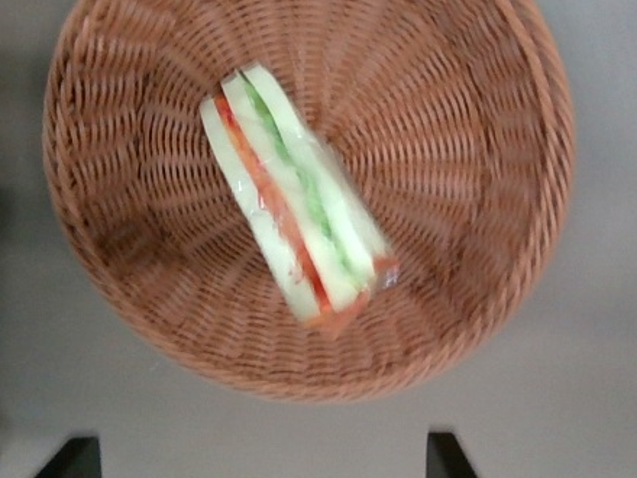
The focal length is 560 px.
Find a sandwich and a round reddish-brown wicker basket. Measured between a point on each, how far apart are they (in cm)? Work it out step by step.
Sandwich: pixel (297, 213), depth: about 27.0 cm
Round reddish-brown wicker basket: pixel (455, 57), depth: about 32.7 cm
Difference across the image: about 12.8 cm
Depth difference = 32.7 - 27.0 = 5.7 cm
Distance = sqrt(difference across the image^2 + depth difference^2) = sqrt(12.8^2 + 5.7^2) = 14.0 cm
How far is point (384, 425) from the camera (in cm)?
42.9
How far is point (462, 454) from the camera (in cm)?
13.3
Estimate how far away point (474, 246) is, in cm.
35.3
